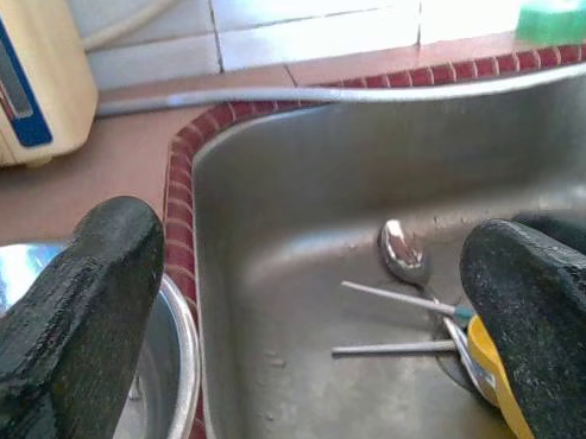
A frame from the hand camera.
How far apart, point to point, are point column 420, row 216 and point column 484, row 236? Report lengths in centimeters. Roughly 37.5 centimeters
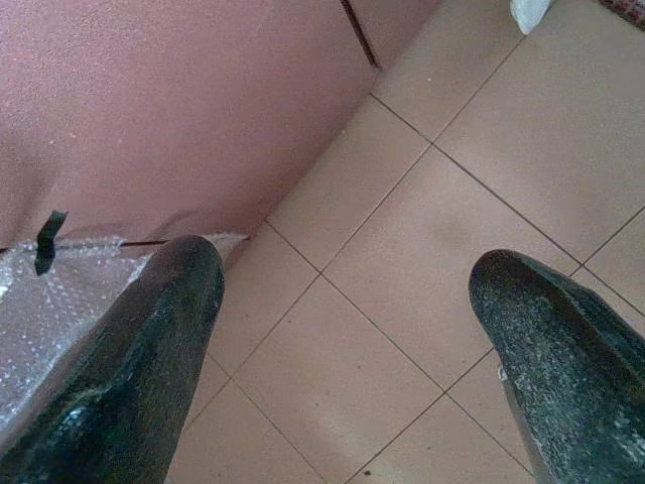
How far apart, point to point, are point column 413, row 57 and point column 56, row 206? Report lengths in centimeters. Roughly 56.8 centimeters
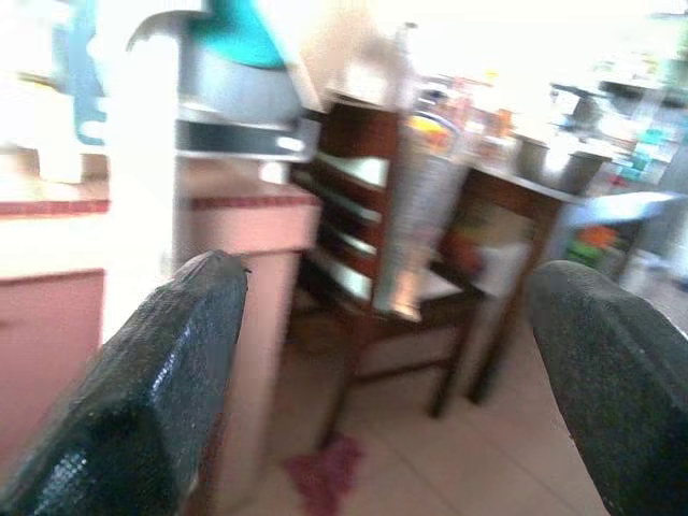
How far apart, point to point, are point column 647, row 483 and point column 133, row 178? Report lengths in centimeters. Roughly 47.7 centimeters
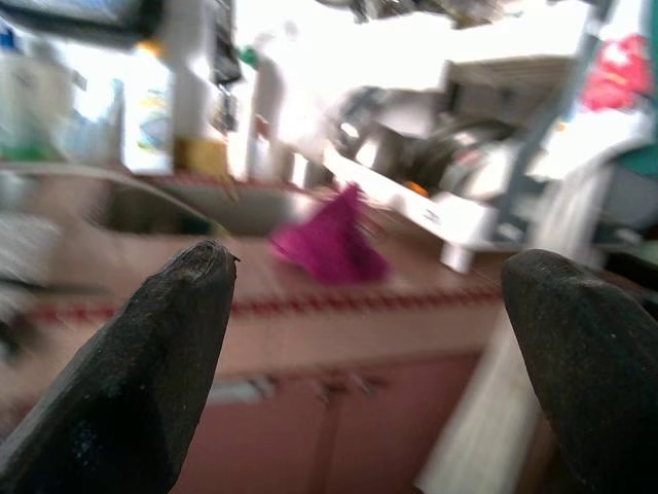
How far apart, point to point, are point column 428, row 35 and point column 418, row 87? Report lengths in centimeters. Roughly 7.4 centimeters
